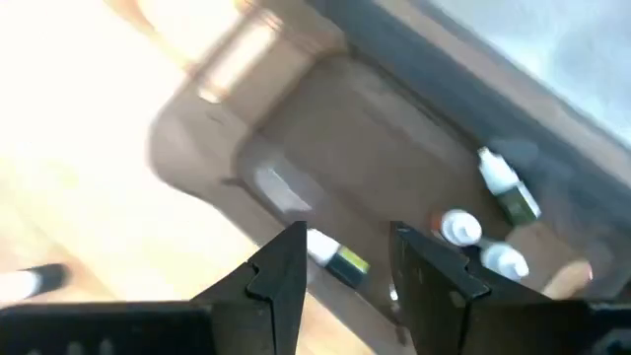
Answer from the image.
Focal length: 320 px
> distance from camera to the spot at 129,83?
23.1 centimetres.
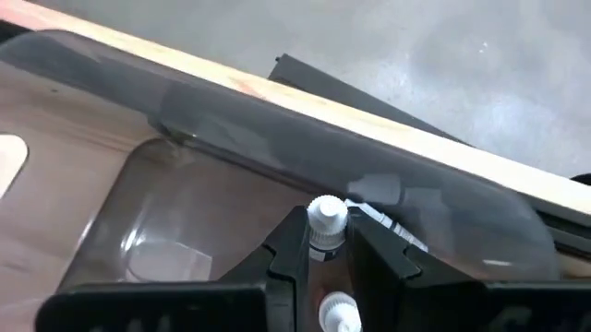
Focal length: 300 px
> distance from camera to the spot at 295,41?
117.6 centimetres.
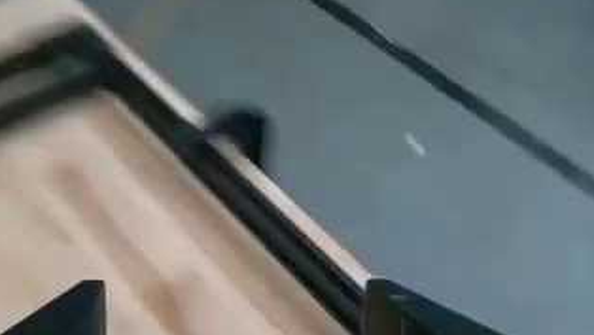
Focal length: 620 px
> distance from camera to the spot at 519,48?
213.8 centimetres.
